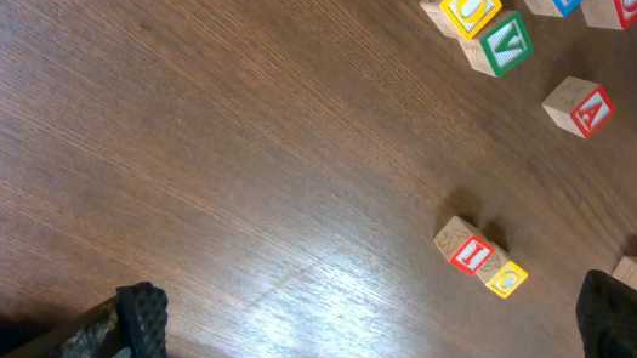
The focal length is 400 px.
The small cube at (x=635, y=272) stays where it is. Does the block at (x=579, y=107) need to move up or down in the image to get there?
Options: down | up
down
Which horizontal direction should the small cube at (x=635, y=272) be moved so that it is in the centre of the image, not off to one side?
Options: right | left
left
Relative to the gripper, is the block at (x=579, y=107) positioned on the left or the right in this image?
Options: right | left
right
